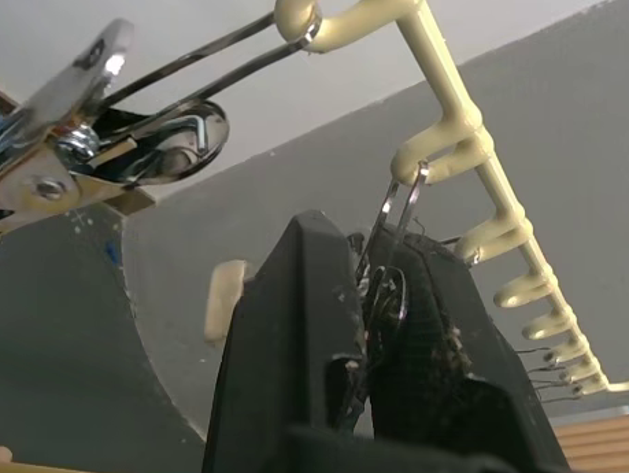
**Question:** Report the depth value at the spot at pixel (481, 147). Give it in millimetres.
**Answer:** About 113 millimetres.

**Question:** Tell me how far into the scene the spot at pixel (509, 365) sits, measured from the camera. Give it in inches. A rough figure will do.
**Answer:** About 3 inches.

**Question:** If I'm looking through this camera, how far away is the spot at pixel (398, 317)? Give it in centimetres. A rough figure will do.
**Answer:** About 8 centimetres.

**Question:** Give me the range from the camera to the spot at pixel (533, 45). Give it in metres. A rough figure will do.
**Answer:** About 0.77 metres.

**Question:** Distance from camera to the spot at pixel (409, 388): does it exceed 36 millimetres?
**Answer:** Yes.

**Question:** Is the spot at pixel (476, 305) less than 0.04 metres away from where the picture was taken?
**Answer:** No.

